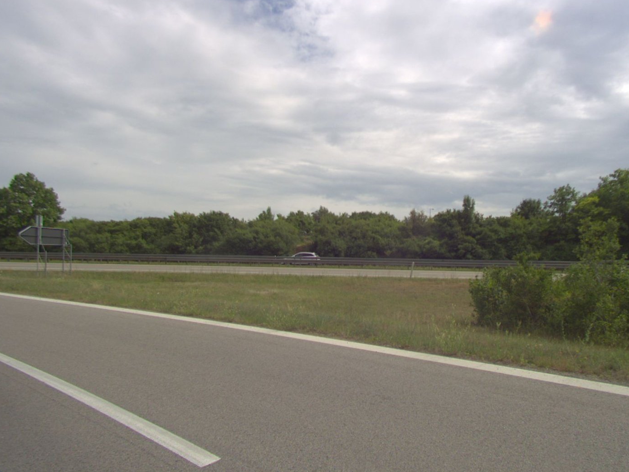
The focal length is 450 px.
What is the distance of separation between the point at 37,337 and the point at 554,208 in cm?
6199

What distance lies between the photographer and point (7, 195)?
221 ft

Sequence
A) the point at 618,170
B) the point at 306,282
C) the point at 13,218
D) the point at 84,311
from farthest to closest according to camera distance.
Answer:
the point at 13,218
the point at 618,170
the point at 306,282
the point at 84,311

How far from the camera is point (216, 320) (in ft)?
32.0

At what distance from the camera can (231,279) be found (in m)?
27.3

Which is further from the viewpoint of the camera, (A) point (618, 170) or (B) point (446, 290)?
(A) point (618, 170)

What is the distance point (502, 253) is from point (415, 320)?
43.8 m

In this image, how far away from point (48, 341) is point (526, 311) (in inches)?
471

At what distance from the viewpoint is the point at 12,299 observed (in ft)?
48.3

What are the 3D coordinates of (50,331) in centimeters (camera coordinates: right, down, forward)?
(-493, 173, 879)

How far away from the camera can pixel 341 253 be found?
190 ft

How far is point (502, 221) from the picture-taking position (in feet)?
196

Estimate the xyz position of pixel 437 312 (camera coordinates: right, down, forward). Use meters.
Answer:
(4.79, 2.87, 17.19)

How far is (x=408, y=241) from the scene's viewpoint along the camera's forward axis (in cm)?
5892

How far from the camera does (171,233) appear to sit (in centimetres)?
6670

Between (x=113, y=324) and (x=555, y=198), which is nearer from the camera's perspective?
(x=113, y=324)

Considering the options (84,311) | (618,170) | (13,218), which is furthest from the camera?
(13,218)

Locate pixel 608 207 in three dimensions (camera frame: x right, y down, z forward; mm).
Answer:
(36396, -3418, 53887)

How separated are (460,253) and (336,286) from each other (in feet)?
113

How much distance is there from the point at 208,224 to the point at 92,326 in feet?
182

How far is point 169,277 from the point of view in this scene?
1120 inches

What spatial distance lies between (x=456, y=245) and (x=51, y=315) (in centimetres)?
5123
